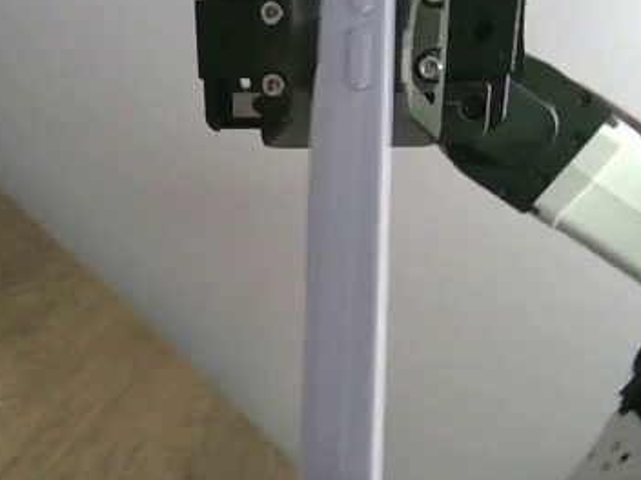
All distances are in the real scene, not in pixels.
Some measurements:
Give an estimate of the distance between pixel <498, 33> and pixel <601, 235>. distance from pixel <498, 33> to pixel <601, 235> is roughly 15.8 centimetres
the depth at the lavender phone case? Seen from the camera, the lavender phone case lies at a depth of 10.8 centimetres.
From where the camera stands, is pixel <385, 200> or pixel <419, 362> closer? In the depth comparison of pixel <385, 200> and pixel <419, 362>, the closer one is pixel <385, 200>.
